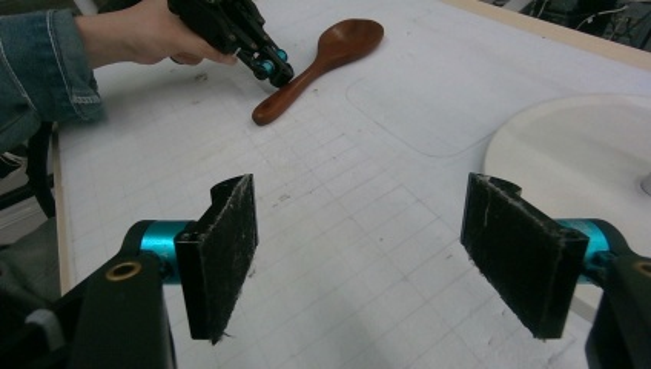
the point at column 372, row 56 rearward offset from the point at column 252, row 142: 7.5 cm
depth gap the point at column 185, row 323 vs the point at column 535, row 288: 13.4 cm
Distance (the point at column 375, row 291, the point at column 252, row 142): 18.2 cm
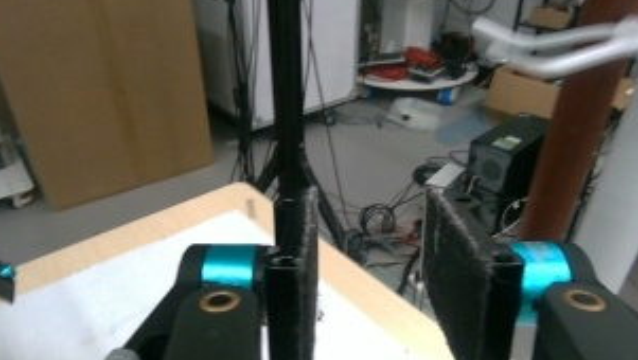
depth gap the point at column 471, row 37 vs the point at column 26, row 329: 276.8 cm
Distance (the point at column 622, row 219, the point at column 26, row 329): 65.1 cm
